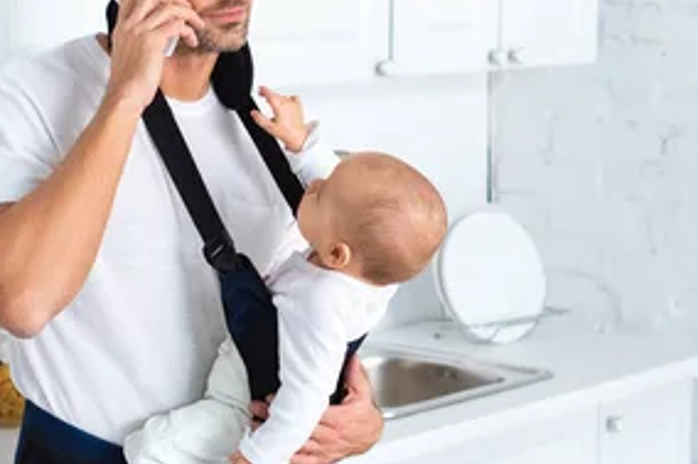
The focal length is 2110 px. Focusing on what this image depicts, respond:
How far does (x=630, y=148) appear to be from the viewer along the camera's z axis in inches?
153

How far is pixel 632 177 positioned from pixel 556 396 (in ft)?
2.40

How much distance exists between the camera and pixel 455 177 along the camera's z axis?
398 cm

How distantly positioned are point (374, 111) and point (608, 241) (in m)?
0.52

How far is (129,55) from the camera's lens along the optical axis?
2.30 metres

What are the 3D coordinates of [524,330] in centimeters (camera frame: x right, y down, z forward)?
(31, 17, 371)

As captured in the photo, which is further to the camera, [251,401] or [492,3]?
[492,3]

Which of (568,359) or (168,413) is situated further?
(568,359)

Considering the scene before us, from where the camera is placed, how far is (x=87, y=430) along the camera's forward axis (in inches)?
94.0

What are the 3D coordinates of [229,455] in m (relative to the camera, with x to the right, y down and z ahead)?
(-0.14, 0.25, 2.39)

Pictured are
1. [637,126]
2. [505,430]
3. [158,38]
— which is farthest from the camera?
[637,126]

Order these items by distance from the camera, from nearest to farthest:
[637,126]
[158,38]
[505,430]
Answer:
[158,38] → [505,430] → [637,126]

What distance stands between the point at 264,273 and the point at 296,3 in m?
0.73

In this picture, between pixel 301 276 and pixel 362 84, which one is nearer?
pixel 301 276

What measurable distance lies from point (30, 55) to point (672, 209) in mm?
1747

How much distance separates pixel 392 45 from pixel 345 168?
40.0 inches

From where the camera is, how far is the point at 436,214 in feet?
7.56

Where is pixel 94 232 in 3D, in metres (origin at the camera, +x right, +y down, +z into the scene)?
(-0.27, 0.00, 2.25)

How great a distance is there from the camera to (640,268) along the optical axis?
3.90m

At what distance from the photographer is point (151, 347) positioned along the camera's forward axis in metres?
2.40

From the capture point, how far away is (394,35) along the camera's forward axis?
3299 mm

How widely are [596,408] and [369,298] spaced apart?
1185mm

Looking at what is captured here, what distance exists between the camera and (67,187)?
7.27 feet
